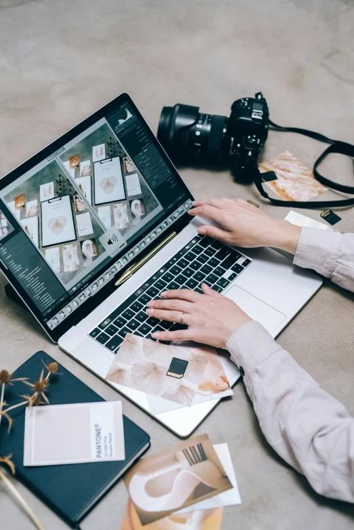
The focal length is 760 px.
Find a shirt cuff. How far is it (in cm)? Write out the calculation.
Pixel: (251, 348)
Edges: (246, 386), (258, 322)
Size in pixels = sqrt((258 - 246)^2 + (386 - 322)^2) = 65 px
Real size: about 8.8 cm
Depth = focal length * real size / size in pixels = 760 * 8.8 / 65 = 102.9 cm
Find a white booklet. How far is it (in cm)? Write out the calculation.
Pixel: (73, 434)
Edges: (24, 439), (122, 428)
Size in pixels = sqrt((122 - 24)^2 + (439 - 428)^2) = 99 px
Real size: about 12.6 cm
Depth = focal length * real size / size in pixels = 760 * 12.6 / 99 = 96.7 cm
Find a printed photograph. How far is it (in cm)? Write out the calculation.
Pixel: (169, 370)
Edges: (114, 359), (228, 382)
Size in pixels = sqrt((228 - 114)^2 + (382 - 359)^2) = 116 px
Real size: about 15.8 cm
Depth = focal length * real size / size in pixels = 760 * 15.8 / 116 = 103.5 cm
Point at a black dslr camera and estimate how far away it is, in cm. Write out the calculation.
Pixel: (217, 135)
Edges: (157, 133), (266, 137)
Size in pixels = sqrt((266 - 157)^2 + (137 - 133)^2) = 109 px
Real size: about 18.2 cm
Depth = focal length * real size / size in pixels = 760 * 18.2 / 109 = 126.9 cm
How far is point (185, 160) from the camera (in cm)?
133.2
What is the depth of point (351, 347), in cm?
108.3
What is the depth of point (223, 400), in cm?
102.3
